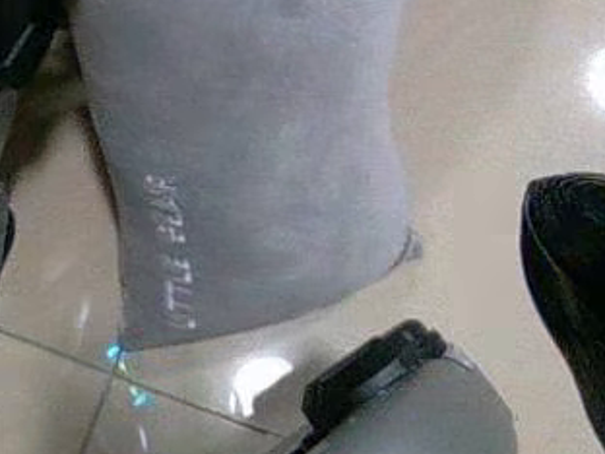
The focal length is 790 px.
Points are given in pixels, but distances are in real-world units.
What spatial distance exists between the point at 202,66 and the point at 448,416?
0.857ft

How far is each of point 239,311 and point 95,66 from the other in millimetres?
224

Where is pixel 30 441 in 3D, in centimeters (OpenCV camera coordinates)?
(-21.8, 17.1, 63.4)

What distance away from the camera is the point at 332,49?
0.485 m

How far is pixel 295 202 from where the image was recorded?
0.558m

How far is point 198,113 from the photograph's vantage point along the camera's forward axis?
50.2 cm

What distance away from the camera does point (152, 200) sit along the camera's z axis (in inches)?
22.20

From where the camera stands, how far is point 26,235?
660 millimetres

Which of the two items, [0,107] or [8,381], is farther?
[8,381]

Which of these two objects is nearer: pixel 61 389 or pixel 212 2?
pixel 212 2

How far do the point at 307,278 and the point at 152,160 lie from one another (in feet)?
0.498

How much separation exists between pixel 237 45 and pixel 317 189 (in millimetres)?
128

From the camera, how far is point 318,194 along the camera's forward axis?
0.559 m

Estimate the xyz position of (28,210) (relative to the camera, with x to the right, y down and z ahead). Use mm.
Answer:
(-237, -13, 664)

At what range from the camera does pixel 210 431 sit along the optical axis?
0.648 meters

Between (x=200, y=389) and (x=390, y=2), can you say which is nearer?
(x=390, y=2)

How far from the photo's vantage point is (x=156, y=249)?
59.9 cm

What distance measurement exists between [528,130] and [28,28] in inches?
17.91

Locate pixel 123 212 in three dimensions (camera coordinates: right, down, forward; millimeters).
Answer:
(-137, -11, 594)

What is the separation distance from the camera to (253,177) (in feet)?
1.763

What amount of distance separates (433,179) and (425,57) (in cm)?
11.7
